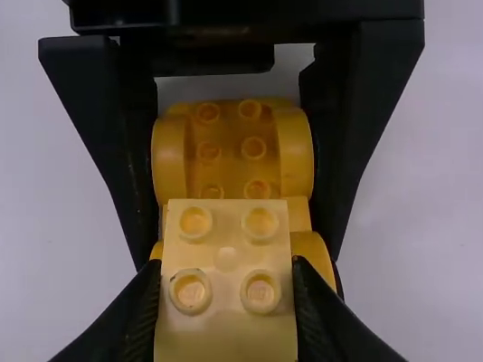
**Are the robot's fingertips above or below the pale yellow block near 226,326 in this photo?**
above

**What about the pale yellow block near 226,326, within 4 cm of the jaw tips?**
yes

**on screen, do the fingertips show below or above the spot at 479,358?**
above

